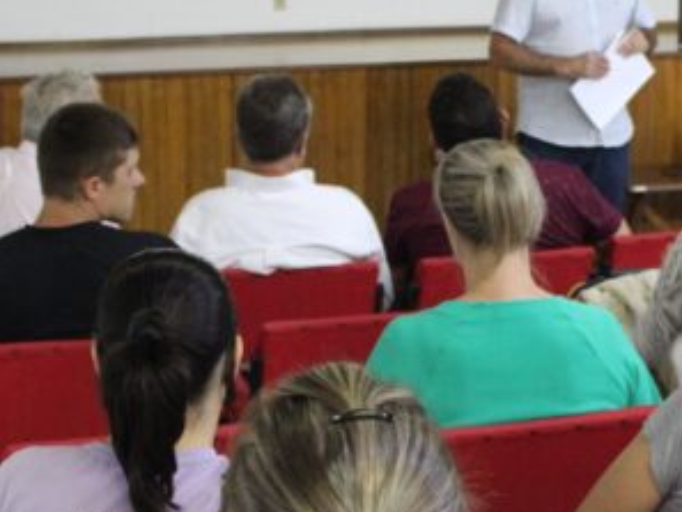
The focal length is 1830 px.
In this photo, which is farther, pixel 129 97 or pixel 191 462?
pixel 129 97

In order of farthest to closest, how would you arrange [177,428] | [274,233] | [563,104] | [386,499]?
[563,104] → [274,233] → [177,428] → [386,499]

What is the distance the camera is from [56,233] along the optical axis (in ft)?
11.5

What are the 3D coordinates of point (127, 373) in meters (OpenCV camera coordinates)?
(-0.26, 0.14, 2.30)

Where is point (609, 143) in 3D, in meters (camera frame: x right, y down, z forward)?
(0.87, -0.36, 5.87)

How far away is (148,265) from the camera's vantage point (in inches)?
93.0

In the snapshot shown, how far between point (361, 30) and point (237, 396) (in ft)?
20.9

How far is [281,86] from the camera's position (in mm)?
4127

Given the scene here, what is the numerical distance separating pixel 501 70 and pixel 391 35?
342 centimetres

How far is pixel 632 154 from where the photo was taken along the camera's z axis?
649cm

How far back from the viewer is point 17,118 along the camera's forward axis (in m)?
6.17

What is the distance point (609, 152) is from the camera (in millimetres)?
5921

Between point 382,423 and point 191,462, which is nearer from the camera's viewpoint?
point 382,423

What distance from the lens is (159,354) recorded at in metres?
2.31

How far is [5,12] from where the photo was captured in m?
9.27

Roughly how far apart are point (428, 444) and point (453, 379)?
4.74 feet

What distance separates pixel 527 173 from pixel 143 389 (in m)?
1.04

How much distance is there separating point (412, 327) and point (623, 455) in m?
0.60

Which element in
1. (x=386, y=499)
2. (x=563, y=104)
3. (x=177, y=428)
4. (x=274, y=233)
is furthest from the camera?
(x=563, y=104)

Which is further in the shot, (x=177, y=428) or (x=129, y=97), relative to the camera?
(x=129, y=97)

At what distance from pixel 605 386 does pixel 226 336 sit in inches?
29.9

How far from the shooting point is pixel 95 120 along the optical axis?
3562 mm

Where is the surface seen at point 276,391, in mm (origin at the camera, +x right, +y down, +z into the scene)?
(-52, 110, 1511)
